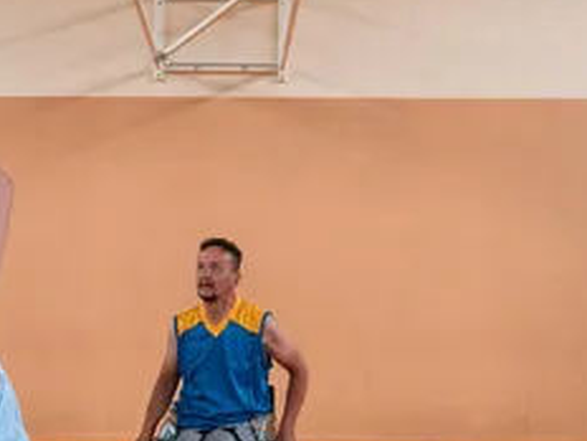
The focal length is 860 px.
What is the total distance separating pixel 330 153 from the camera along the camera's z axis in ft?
18.2

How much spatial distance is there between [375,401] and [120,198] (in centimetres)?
205

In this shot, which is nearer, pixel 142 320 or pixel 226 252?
pixel 226 252

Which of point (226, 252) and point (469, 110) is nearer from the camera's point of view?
point (226, 252)

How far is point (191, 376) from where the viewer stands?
3.05 m

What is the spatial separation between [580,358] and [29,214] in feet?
11.7

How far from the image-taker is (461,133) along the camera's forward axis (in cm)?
565

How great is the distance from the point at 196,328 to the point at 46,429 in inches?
102

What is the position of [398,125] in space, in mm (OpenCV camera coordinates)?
(650, -594, 5614)

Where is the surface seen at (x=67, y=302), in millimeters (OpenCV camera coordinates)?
(-1425, 517, 5272)

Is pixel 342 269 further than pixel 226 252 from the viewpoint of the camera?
Yes

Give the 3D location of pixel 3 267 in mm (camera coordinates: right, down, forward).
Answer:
(-1812, 293, 5218)

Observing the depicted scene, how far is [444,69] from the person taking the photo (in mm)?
5688

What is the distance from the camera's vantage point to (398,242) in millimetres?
5544

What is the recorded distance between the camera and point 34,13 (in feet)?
17.9

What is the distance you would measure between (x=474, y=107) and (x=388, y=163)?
26.0 inches

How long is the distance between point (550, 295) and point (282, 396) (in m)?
1.81

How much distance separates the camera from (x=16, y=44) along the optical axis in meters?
5.41

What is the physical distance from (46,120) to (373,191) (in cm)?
212

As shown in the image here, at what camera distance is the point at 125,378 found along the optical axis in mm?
5259

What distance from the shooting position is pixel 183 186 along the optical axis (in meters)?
5.41
